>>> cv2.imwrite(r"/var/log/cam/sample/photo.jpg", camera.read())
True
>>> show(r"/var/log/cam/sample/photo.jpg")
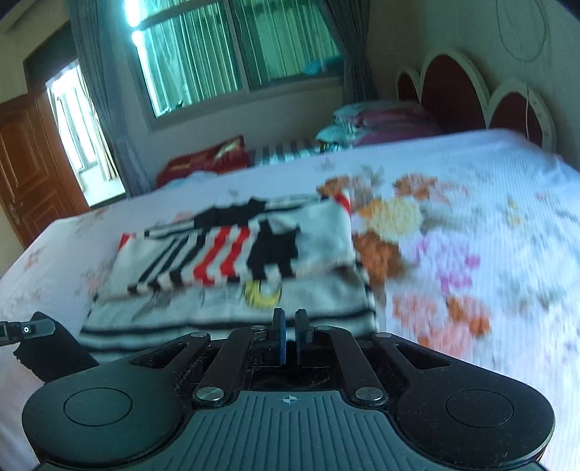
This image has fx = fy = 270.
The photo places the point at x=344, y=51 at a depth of 1.56 metres.
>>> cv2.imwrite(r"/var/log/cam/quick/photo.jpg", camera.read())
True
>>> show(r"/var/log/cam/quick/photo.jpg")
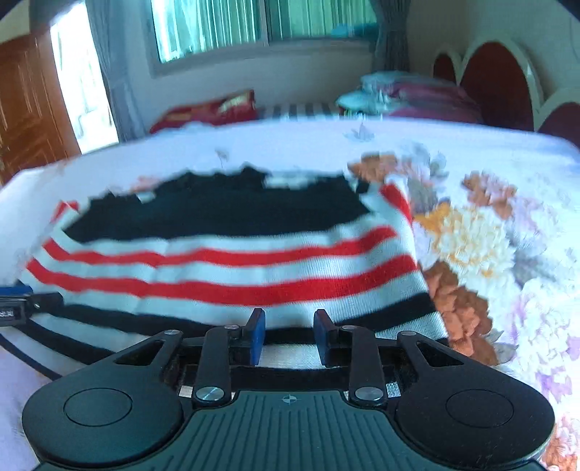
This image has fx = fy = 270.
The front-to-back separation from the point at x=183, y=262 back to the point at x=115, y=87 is 1.19 metres.
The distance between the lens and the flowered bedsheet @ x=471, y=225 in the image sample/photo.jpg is 0.37 metres.
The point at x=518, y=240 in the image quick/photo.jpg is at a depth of 0.22 metres.
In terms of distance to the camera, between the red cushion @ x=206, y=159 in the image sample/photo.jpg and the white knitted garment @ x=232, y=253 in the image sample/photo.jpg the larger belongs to the red cushion.
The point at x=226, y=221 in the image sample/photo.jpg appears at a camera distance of 0.52 metres.
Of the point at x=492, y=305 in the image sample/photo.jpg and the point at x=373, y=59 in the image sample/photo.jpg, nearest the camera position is the point at x=492, y=305 in the image sample/photo.jpg.
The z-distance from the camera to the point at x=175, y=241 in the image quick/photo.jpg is 0.24 metres.
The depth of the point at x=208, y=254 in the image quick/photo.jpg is 0.22 metres.
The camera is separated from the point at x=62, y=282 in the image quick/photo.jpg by 0.21 metres.
